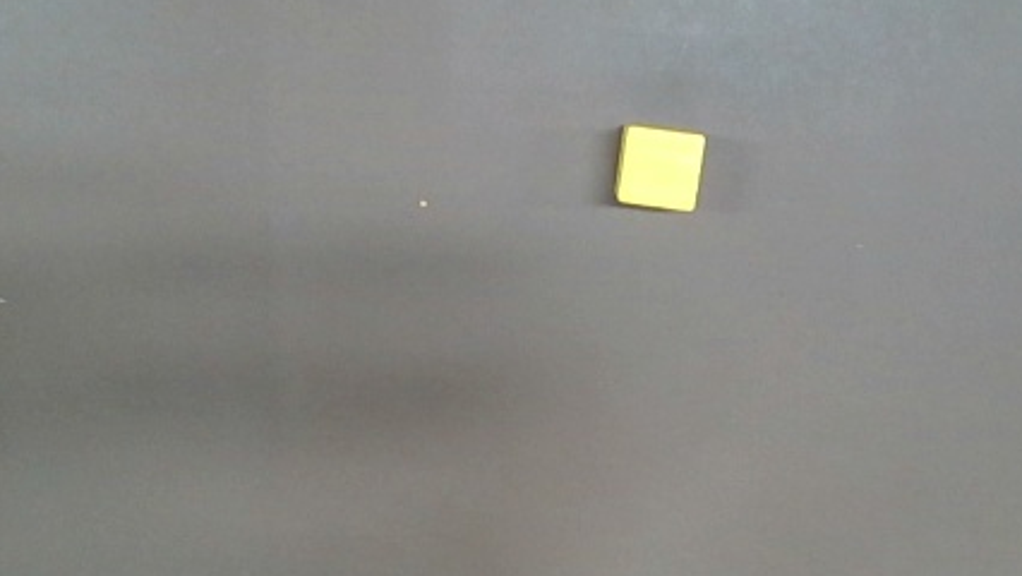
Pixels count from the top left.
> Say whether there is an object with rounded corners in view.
Yes, there is an object with rounded corners in view.
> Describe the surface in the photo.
A plain, dull grey surface
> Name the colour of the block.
Yellow
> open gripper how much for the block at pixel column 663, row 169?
5.6 centimeters
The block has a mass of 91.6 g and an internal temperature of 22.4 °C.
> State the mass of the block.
91.6 g
